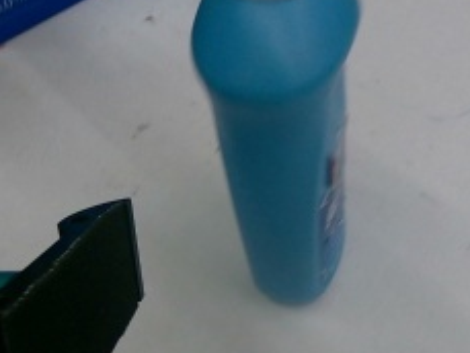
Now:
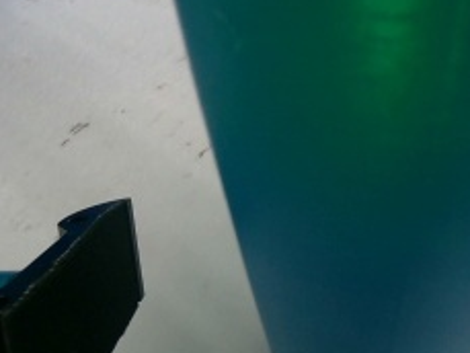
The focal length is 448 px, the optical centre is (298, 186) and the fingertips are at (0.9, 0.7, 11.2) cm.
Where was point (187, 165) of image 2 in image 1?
[208, 157]
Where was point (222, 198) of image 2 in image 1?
[227, 188]
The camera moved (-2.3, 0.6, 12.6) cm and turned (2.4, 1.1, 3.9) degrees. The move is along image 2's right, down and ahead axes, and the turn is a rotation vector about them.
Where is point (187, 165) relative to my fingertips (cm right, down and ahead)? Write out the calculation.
Match in image 1: (208, 157)
Lens distortion: small, but there's too little parallax to triangulate reliably
Depth by eye: about 19.1 cm
Right of the camera = (x - centre x) * depth / focal length = (187 - 298) * 19.1 / 448 = -4.7 cm
Down from the camera = (y - centre y) * depth / focal length = (165 - 186) * 19.1 / 448 = -0.9 cm
From the fingertips = (right, down, depth) - fingertips = (-4.7, -0.9, 19.1) - (0.9, 0.7, 11.2) = (-5.6, -1.6, 7.9) cm
Between the fingers? no
